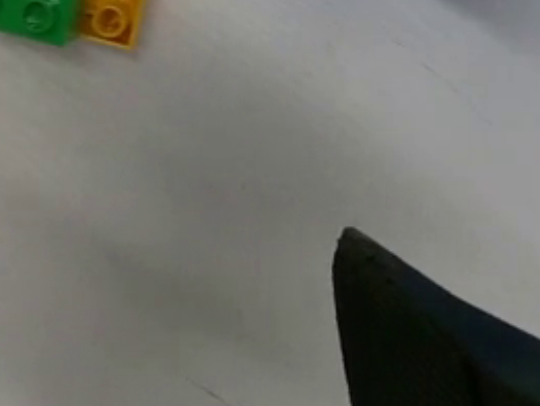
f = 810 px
If you stretched a string from the point at x=499, y=141 straight to the point at x=402, y=299, how long would it be? 0.160 meters
Is the point at x=499, y=141 less than 0.2 meters out from the lens? True or false? false
distance camera the point at x=402, y=299 0.111 meters
Looking at this photo, is the point at x=17, y=21 farther from the camera than the point at x=159, y=17? True or false? false
